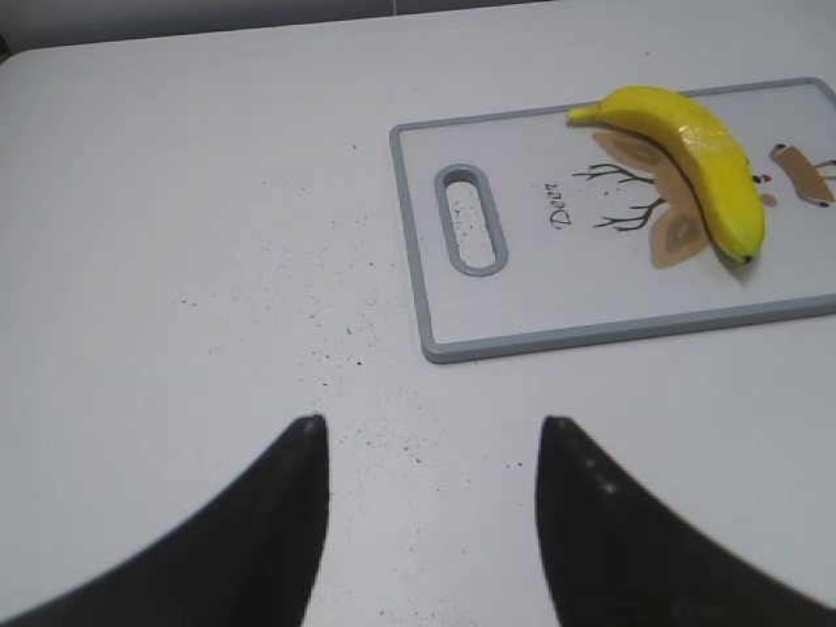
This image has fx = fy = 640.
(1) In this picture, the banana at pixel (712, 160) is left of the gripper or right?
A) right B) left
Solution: A
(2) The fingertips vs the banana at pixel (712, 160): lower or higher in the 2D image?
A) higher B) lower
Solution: B
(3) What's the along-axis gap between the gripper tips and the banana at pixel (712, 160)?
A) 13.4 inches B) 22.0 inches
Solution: A
